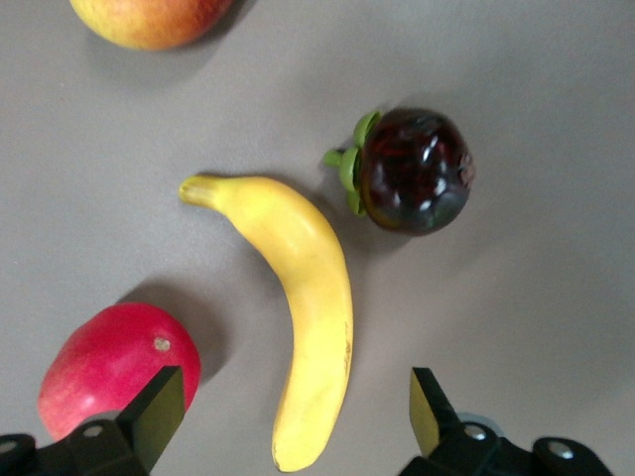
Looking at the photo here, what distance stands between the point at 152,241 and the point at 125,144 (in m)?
0.058

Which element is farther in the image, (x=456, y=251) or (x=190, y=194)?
(x=456, y=251)

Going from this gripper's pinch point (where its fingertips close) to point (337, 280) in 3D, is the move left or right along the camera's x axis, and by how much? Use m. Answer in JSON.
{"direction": "right", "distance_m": 0.019}

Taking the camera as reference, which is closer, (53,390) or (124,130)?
(53,390)

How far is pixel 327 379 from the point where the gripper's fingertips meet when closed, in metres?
0.055

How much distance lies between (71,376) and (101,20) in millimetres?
162

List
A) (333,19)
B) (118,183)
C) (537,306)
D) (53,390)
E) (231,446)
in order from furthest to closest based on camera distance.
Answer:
(231,446), (537,306), (118,183), (333,19), (53,390)

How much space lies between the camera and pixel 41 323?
24.3 cm

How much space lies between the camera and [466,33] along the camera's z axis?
0.204m

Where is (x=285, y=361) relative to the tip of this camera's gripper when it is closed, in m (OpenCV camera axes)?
(-0.013, 0.016, 0.087)

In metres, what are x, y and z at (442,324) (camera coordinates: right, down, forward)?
(0.077, 0.053, 0.245)

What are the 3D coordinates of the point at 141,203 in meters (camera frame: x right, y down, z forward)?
(-0.105, -0.023, 0.225)

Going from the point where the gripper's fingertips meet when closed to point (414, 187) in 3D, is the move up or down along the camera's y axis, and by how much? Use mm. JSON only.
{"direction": "up", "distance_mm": 86}

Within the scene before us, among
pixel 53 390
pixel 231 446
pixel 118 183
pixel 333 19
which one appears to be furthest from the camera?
pixel 231 446

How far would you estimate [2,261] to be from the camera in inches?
9.17

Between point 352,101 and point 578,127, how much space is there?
129 millimetres

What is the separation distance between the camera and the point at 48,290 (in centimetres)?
23.8

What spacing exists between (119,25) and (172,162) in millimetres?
73

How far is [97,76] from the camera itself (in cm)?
20.7

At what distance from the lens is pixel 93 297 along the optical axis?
0.239 metres

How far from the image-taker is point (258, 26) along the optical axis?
20.2 centimetres

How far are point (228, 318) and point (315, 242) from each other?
0.284ft

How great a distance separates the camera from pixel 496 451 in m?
0.098

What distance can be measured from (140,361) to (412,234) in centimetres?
14.7

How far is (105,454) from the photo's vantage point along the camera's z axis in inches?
3.62

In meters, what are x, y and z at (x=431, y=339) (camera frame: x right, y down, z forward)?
(0.071, 0.063, 0.248)

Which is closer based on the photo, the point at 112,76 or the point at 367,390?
the point at 112,76
